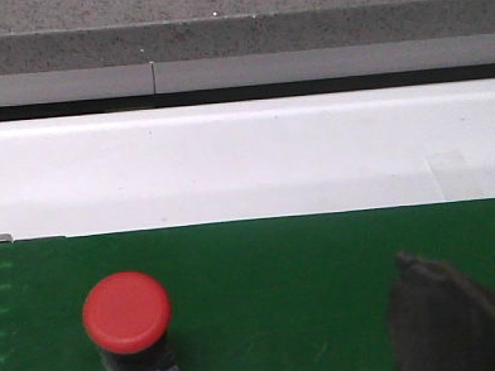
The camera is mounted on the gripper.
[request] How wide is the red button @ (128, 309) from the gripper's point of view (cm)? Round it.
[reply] 4
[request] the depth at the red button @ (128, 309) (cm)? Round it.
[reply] 28
